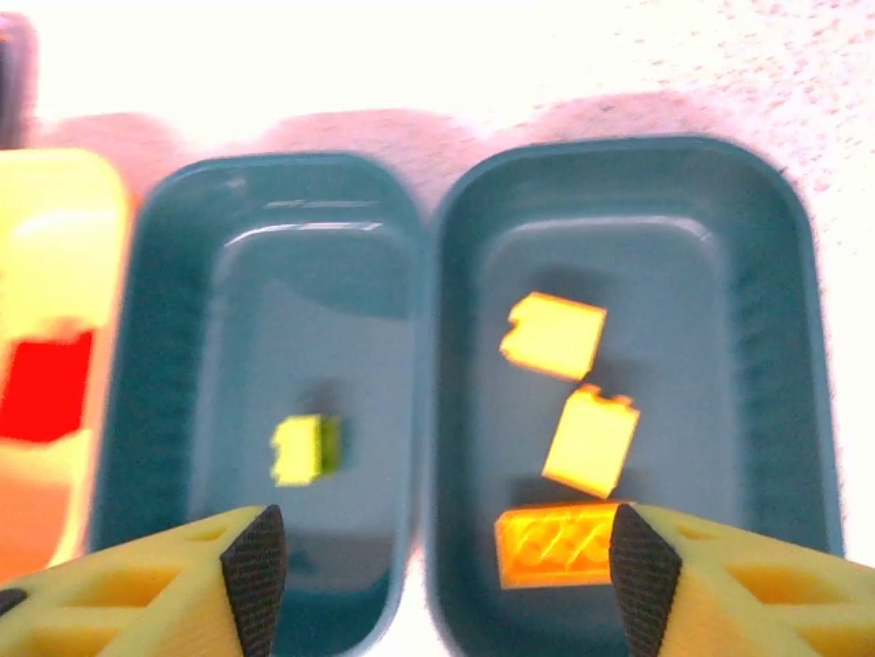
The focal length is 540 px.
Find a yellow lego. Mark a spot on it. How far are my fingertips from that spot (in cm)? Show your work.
Where the fingertips would meet: at (447, 533), depth ≈ 9.3 cm
Yellow lego: at (596, 427), depth ≈ 25.3 cm
Ahead = object depth - fingertip depth = 25.3 - 9.3 = 16.0 cm
Right of the fingertips ≈ 7.3 cm
Down from the fingertips ≈ 1.0 cm
Total distance = √(ahead² + right² + down²) = √(16.0² + 7.3² + 1.0²) = 17.6 cm
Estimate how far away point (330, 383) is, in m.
0.32
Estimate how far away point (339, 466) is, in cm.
30.7
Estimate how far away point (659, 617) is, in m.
0.07
